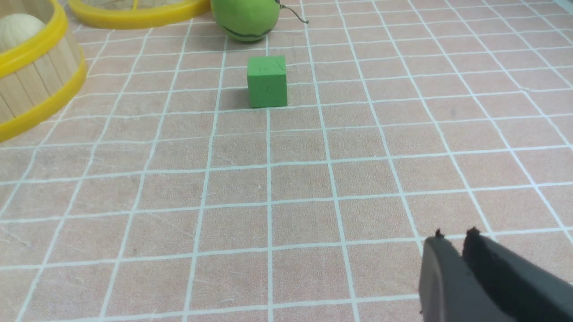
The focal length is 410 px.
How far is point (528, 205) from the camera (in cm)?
28.7
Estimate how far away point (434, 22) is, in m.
0.512
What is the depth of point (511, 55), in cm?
44.4
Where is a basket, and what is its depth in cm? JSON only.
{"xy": [104, 14], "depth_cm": 53.1}
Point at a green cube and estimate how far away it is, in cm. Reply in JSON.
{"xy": [265, 67], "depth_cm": 37.1}
